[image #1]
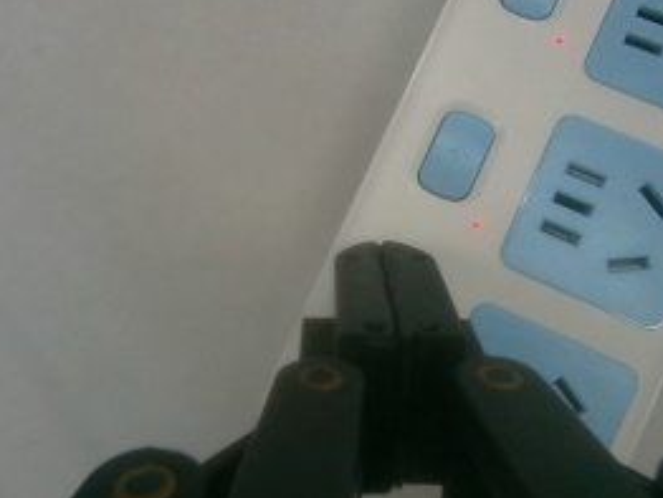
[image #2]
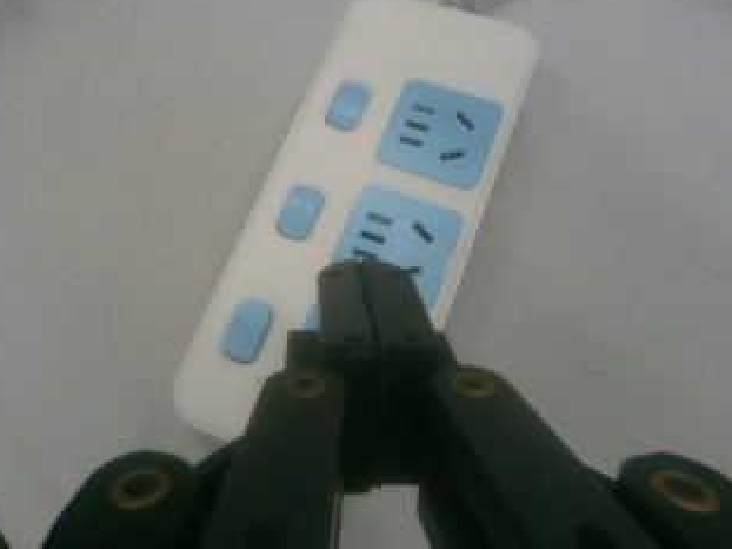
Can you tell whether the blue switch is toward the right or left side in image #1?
Right

